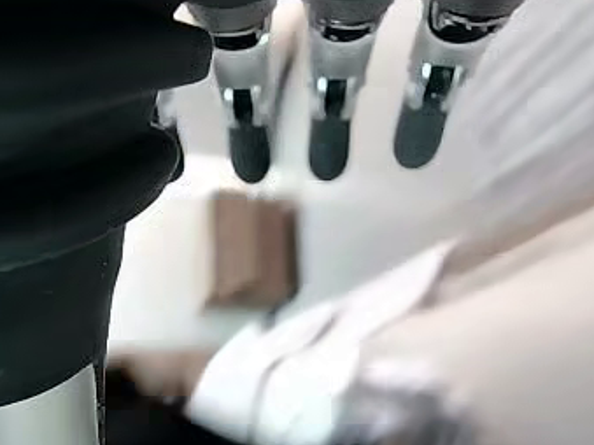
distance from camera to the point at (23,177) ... 5 cm
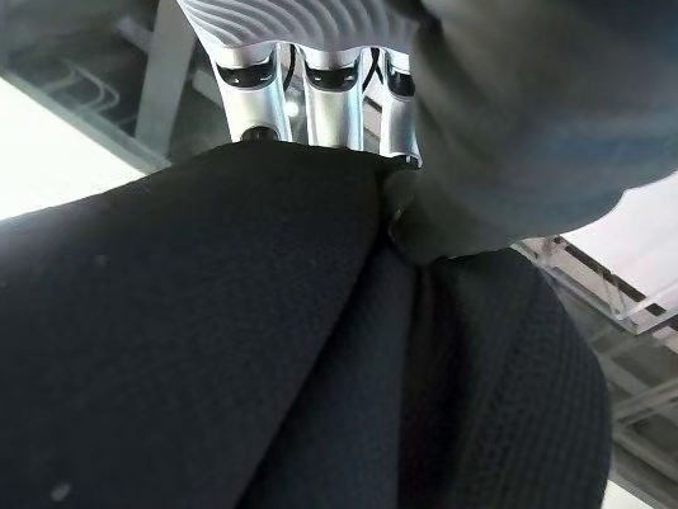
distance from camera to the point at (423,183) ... 7 cm
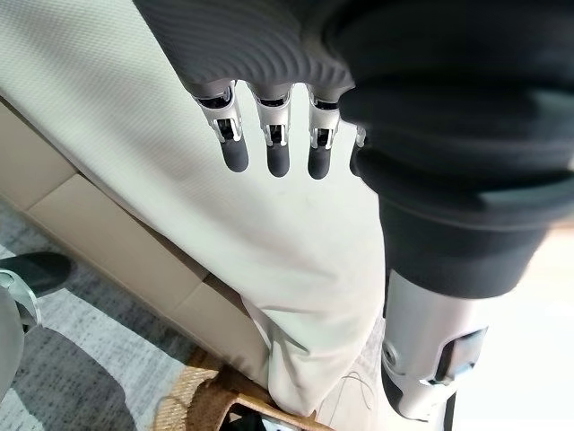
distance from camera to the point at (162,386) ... 63 cm
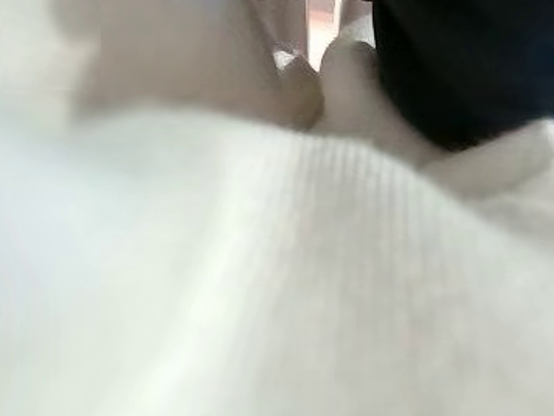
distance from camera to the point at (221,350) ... 6 cm
